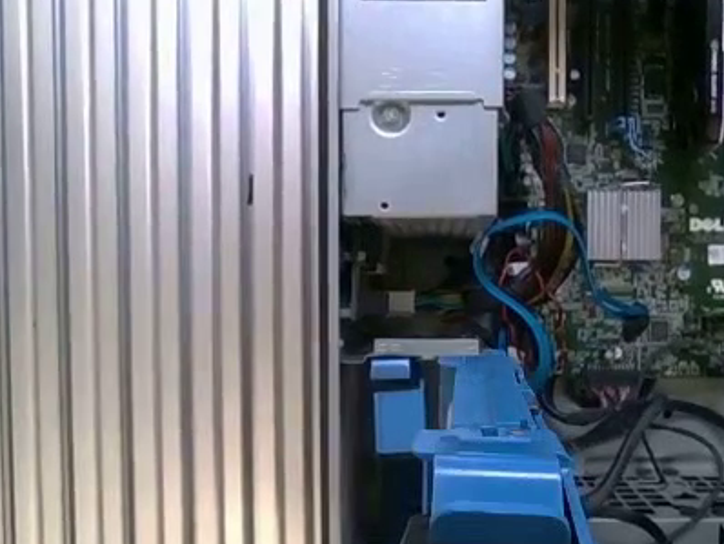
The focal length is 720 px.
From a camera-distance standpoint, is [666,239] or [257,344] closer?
[666,239]

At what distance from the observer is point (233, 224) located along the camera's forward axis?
18.41 inches

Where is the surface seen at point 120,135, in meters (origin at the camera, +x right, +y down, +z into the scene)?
(-0.152, -0.086, 0.478)

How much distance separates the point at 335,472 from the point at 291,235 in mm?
205

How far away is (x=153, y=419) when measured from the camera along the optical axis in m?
0.466

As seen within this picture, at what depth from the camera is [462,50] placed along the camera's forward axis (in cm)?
29.1

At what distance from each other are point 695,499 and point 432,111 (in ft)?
0.836

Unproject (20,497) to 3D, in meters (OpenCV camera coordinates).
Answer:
(-0.219, 0.146, 0.471)

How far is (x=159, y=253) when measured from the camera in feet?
1.542

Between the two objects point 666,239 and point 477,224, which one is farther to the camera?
point 666,239

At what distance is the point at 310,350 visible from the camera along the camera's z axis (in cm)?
46.3

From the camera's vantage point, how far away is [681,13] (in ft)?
1.372

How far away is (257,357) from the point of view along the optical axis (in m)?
0.465

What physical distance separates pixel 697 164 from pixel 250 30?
0.289 m

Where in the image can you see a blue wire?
(526,315)

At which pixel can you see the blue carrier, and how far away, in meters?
[502, 513], 0.106 meters

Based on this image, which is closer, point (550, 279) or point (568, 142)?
point (550, 279)

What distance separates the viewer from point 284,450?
46.3 centimetres

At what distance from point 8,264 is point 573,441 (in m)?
0.373
